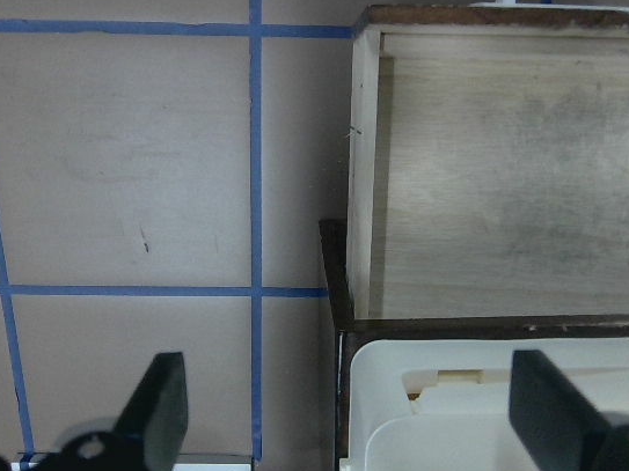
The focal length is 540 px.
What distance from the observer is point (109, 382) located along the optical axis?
1.794 feet

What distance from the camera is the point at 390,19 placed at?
270 mm

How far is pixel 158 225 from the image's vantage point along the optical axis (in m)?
0.495

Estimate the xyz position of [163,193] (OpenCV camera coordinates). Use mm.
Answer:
(-135, -38, 486)

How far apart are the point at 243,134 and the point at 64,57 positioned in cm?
16.1

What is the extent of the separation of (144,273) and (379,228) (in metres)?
0.252

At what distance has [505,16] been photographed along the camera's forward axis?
27.3 cm

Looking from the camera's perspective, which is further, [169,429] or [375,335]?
[375,335]

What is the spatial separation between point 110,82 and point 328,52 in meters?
0.185

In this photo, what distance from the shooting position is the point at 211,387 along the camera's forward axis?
552 millimetres

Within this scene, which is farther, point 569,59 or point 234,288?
point 234,288

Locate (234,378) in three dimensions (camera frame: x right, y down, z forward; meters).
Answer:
(-0.081, 0.145, 0.550)

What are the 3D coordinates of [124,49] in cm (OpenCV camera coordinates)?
(-15.8, -15.5, 44.5)

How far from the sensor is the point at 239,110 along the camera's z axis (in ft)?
1.521

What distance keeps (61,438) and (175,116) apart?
34.9cm

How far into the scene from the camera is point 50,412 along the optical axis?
55.7 cm

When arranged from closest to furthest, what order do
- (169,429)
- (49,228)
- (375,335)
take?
(169,429) → (375,335) → (49,228)

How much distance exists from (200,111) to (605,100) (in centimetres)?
30.8

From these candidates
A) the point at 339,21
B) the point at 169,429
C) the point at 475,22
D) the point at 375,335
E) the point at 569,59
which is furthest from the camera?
the point at 339,21

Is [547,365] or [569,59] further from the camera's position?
[569,59]

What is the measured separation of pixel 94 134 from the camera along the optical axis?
1.532ft

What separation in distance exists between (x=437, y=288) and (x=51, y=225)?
1.141 ft

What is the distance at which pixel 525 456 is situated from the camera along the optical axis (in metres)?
0.222
